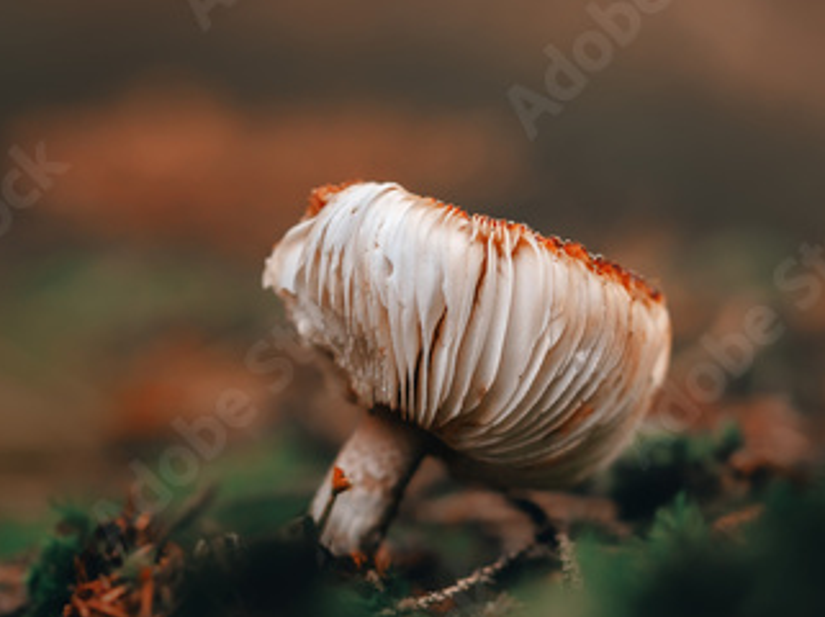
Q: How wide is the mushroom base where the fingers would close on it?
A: 0.012 m
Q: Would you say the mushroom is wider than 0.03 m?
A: yes
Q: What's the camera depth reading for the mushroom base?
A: 0.184 m
